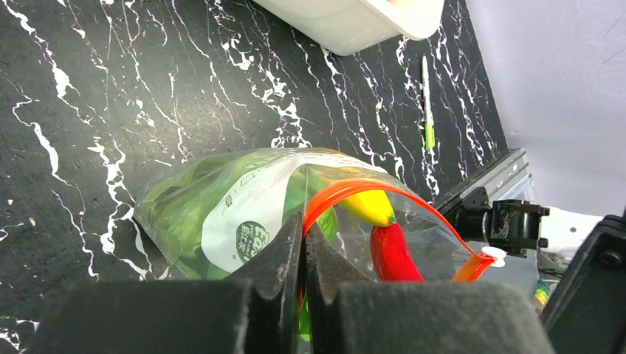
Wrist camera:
I want to know how far the point at (506, 225) is from the camera. Reply in plain English. Around 49 centimeters.
Distance of the point at (515, 29) from camera < 100 centimeters? Reply YES or NO. YES
Work out how far the point at (622, 236) is from the point at (23, 332). Reply in plain English. I get 42 centimeters.
Range to the point at (237, 124)? Reply in plain English. That's 39 centimeters.
Distance of the point at (23, 332) from camera < 41 centimeters? Reply YES or NO. YES
what is distance between the point at (506, 225) and the point at (56, 20)
Reply in plain English. About 62 centimeters, straight-line.
Determine whether the point at (622, 236) or the point at (63, 40) is closer to the camera. Reply in plain English. The point at (622, 236).
